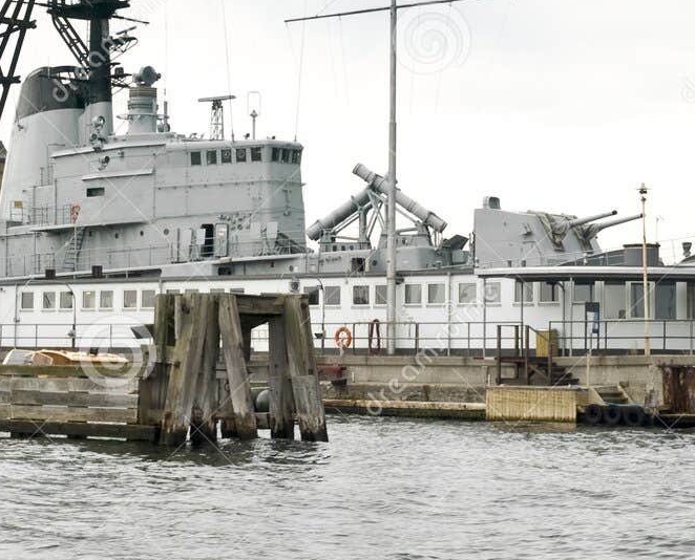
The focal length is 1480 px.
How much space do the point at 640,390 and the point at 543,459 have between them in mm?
12078

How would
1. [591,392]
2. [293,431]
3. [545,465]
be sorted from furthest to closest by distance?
[591,392] → [293,431] → [545,465]

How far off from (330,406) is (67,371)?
14.1m

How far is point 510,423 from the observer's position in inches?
1636

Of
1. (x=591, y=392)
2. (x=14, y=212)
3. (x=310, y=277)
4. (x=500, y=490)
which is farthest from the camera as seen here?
(x=14, y=212)

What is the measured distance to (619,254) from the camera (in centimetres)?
4982

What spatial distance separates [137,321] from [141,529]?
3420cm

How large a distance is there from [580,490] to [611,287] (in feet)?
73.7

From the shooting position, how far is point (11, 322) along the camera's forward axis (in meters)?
56.3

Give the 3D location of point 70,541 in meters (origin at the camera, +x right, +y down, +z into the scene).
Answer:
(-3.41, 3.22, 18.20)

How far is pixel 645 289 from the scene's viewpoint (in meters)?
44.2

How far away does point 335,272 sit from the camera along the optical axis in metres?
51.1

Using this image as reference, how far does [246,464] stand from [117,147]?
3019cm

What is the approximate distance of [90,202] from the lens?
188 feet

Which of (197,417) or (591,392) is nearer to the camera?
(197,417)

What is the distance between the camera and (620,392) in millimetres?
42470

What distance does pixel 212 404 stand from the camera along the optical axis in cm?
3244

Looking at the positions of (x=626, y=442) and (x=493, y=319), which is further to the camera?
(x=493, y=319)

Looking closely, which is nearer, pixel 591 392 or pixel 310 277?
pixel 591 392

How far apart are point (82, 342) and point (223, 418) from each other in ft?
75.9

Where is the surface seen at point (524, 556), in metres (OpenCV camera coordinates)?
(2.11, 3.32, 18.03)

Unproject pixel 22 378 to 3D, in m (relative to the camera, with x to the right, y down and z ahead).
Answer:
(-7.50, 2.27, 33.89)

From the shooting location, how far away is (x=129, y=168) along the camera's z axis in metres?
56.4
